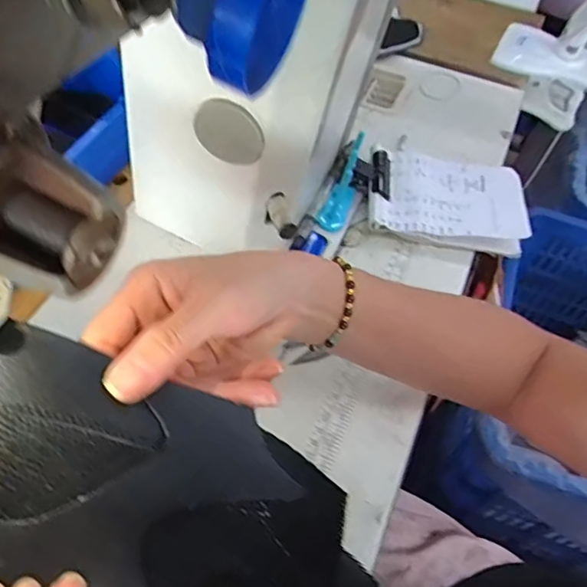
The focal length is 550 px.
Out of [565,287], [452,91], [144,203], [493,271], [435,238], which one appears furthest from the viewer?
[565,287]

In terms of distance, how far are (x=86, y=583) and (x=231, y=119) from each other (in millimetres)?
256

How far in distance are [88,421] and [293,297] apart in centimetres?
11.3

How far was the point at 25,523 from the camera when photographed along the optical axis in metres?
0.18

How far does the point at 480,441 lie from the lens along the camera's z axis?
1.964ft

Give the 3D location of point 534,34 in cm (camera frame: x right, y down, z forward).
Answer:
(32.4, -34.9, 73.4)

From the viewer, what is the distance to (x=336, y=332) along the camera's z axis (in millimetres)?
309

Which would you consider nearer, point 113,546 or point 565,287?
point 113,546

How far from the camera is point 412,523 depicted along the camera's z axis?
0.56 m

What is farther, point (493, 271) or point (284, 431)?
point (493, 271)

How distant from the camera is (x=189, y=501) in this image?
204 mm

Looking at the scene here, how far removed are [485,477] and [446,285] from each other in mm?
291

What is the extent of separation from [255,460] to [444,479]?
0.58 m

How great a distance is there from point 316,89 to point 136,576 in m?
0.27

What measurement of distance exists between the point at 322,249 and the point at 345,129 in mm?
111

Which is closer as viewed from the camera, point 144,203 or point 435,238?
point 144,203

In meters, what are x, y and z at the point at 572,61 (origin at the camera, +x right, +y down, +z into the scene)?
(0.373, -0.309, 0.728)

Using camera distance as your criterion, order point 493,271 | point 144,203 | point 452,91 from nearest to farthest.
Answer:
point 144,203, point 493,271, point 452,91

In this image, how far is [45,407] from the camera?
0.651ft

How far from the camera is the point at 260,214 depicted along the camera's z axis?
414mm

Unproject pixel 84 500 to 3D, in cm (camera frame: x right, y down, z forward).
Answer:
(-7.3, 7.2, 19.0)

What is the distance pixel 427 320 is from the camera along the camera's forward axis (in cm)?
33.5

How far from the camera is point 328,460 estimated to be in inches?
15.14
